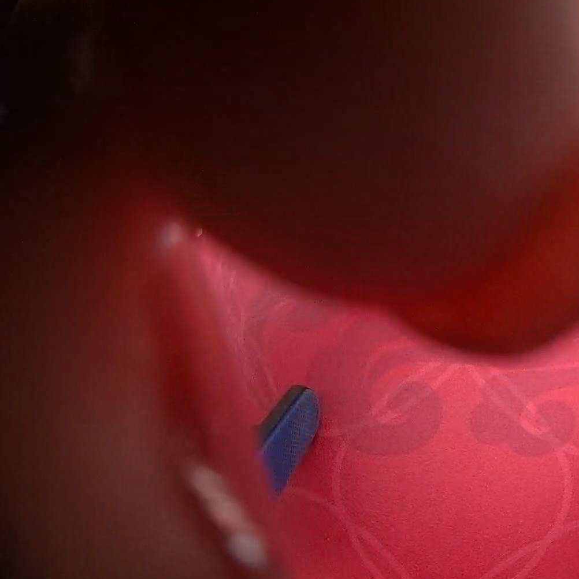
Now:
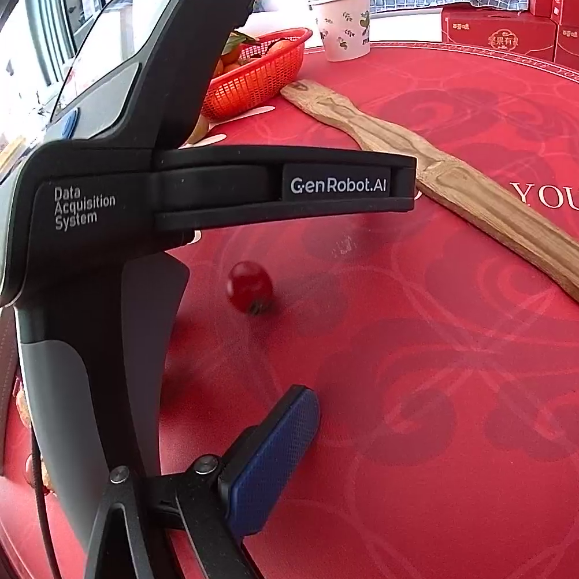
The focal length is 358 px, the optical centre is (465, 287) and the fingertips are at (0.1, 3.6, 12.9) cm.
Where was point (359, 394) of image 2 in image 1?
[347, 386]
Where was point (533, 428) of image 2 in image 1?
[518, 423]
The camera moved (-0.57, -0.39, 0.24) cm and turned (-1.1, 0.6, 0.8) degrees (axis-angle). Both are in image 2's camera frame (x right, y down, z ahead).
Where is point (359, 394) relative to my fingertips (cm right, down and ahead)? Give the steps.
Same point in image 1: (347, 386)
Lens distortion: small
Corrected for the turn = (347, 386) rotated by (1.1, -0.6, -0.8) degrees = (345, 381)
Parallax in x = 345 - 359 = -14 px
Pixels from centre = 345 - 465 = -120 px
Depth = (focal length · move right - pixels from centre · move ahead) / parallax = (358 · (-0.57) - (-120) · 0.24) / (-14) = (-204.06 - (-28.8)) / (-14) = -175.26 / (-14) = 12.5 cm
Right of the camera ≈ -4.0 cm
Down from the camera ≈ 4.0 cm
From the fingertips = (right, down, depth) - fingertips = (-4.0, 4.0, 12.5) - (0.1, 3.6, 12.9) = (-4.1, 0.4, -0.4) cm
Is that point where the fingertips would close? maybe
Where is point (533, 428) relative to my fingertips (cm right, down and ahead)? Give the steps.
Same point in image 1: (518, 423)
Lens distortion: too large to triangulate
Depth by eye ≈ 11.0 cm
Right of the camera ≈ 2.2 cm
Down from the camera ≈ 4.6 cm
From the fingertips = (right, down, depth) - fingertips = (2.2, 4.6, 11.0) - (0.1, 3.6, 12.9) = (2.1, 1.0, -1.9) cm
Is that point where the fingertips would close? maybe
